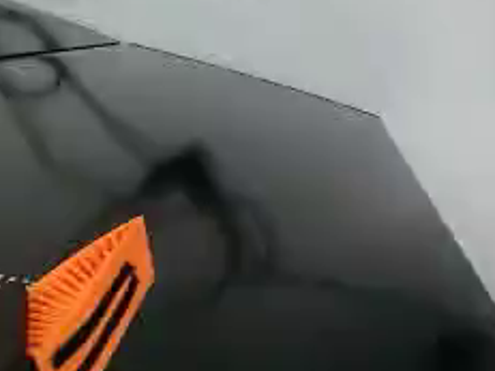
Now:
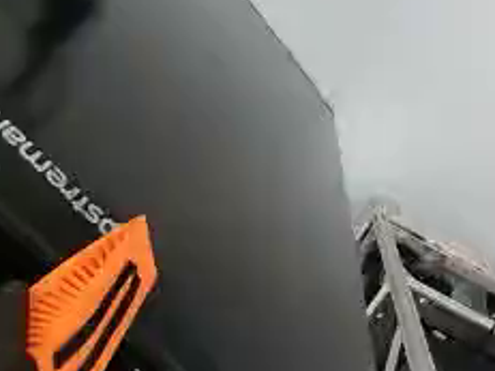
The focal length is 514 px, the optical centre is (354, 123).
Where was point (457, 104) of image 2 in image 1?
[441, 192]
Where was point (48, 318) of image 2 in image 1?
on the gripper
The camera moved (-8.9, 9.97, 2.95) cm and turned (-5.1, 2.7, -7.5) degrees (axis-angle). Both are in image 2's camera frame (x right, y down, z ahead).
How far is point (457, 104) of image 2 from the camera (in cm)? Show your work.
In image 1: (441, 192)
Lens distortion: small
Without the rotation = (441, 192) rotated by (5.1, -2.7, 7.5) degrees = (409, 155)
Parallax in y = 155 − 104 = 51 px
Pixels from centre = 155 − 123 = 32 px
Depth = (focal length × move down − pixels from centre × move ahead) / parallax = (514 × 9.97 − 32 × 2.95) / 51 = (5124.58 − 94.4) / 51 = 5030.18 / 51 = 98.6 cm
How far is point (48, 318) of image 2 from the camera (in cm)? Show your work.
In image 1: it moves with the camera, so can't triangulate
Estimated depth ≈ 12.8 cm
